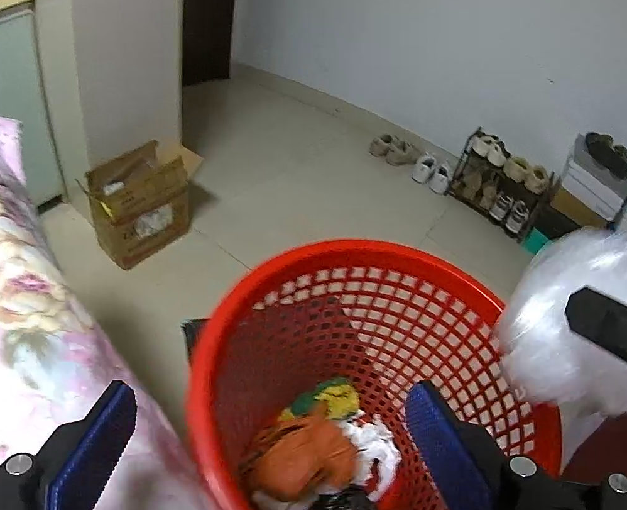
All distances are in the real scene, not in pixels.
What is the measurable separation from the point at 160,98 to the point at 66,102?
274 mm

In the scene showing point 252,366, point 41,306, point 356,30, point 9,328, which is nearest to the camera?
point 9,328

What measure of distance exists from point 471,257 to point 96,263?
1273mm

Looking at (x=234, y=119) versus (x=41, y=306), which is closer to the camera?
(x=41, y=306)

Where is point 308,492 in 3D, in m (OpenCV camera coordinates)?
(0.000, 0.175, 0.249)

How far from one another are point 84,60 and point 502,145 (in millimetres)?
1555

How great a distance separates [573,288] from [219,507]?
0.164 m

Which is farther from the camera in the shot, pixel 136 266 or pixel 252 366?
pixel 136 266

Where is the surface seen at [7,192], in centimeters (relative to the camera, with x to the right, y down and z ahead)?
(-22.5, -5.2, 22.1)

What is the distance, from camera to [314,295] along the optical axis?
0.248 metres

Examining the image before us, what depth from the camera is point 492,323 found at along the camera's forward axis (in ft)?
0.766

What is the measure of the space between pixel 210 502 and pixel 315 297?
0.149m

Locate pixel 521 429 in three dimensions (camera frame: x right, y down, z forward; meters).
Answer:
(0.132, 0.103, 0.197)

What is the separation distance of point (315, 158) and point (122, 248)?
3.083 feet

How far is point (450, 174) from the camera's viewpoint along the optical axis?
5.330 feet

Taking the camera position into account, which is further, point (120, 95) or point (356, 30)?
point (356, 30)

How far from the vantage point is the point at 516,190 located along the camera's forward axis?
144.8 cm

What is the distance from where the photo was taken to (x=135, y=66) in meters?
0.854

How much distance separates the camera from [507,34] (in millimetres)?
1306

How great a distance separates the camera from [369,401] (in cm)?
32.5

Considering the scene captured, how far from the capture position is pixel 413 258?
24.6 cm

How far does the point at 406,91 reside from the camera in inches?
69.07

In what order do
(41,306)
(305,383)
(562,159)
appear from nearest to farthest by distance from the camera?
(41,306), (305,383), (562,159)
